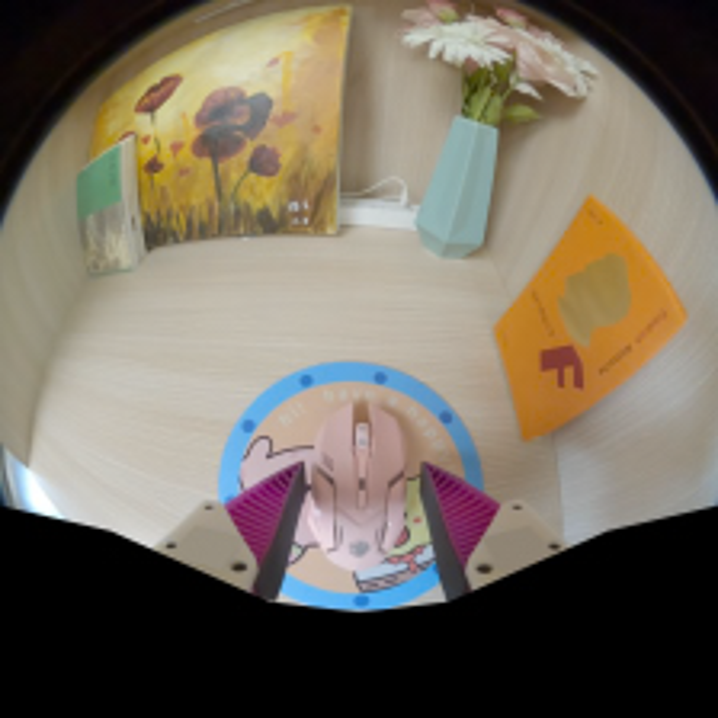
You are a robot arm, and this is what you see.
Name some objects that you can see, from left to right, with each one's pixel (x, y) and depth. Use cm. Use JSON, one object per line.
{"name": "round blue mouse pad", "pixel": [280, 427], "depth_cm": 21.9}
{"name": "pink computer mouse", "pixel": [360, 466], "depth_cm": 17.6}
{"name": "white power strip", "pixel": [367, 213], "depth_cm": 37.6}
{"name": "light blue vase", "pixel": [453, 213], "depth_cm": 28.5}

